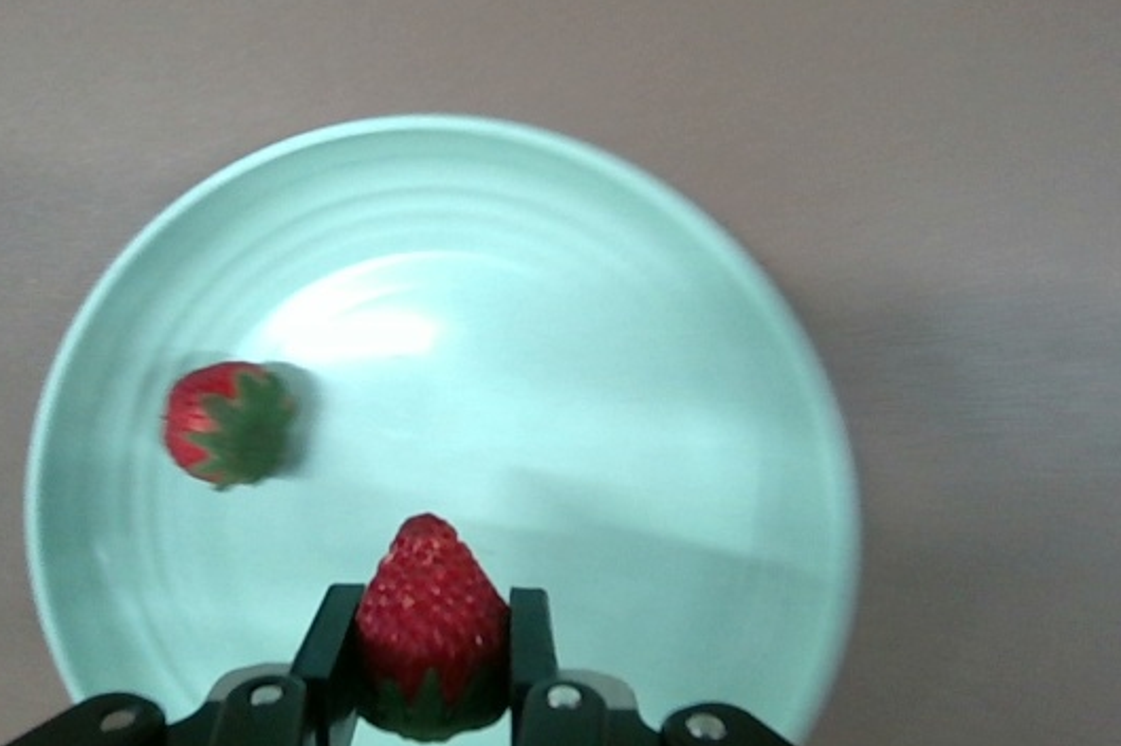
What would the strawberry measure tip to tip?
Around 1.5 inches, longest side.

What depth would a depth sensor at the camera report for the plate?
8.2 inches from the camera.

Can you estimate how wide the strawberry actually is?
Close to 1.1 inches.

